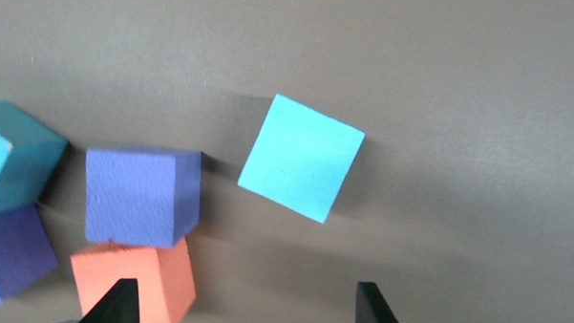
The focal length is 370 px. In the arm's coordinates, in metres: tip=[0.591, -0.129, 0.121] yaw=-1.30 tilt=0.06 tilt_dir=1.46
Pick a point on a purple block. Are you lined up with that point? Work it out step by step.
Purple block: pixel (142, 196)
Spot straight below the gripper: (267, 228)
Gap right in the image ≈ -0.075 m
Gap up in the image ≈ 0.037 m
Image right, in the arm's axes = (cos(yaw), sin(yaw)) = (cos(-1.30), sin(-1.30)) = (0.267, -0.964)
Image up, in the arm's axes = (-sin(yaw), cos(yaw)) = (0.964, 0.267)
Move = gap right × image right + gap up × image up = -0.075 × (0.267, -0.964) + 0.037 × (0.964, 0.267) = (0.016, 0.082) m
New position = tip + move = (0.591, -0.129) + (0.016, 0.082) = (0.607, -0.047) m
Length of the move = √(0.016² + 0.082²) = 0.084 m
Lined up (within 0.02 m)? 0.084 ≥ 0.02, so no
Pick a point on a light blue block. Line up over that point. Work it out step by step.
Light blue block: pixel (302, 157)
Spot straight below the gripper: (267, 228)
Gap right in the image ≈ 0.026 m
Gap up in the image ≈ 0.060 m
Image right, in the arm's axes = (cos(yaw), sin(yaw)) = (cos(-1.30), sin(-1.30)) = (0.267, -0.964)
Image up, in the arm's axes = (-sin(yaw), cos(yaw)) = (0.964, 0.267)
Move = gap right × image right + gap up × image up = 0.026 × (0.267, -0.964) + 0.060 × (0.964, 0.267) = (0.065, -0.009) m
New position = tip + move = (0.591, -0.129) + (0.065, -0.009) = (0.656, -0.138) m
Length of the move = √(0.065² + (-0.009)²) = 0.066 m
Lined up before moving (within 0.02 m)? 0.066 ≥ 0.02, so no
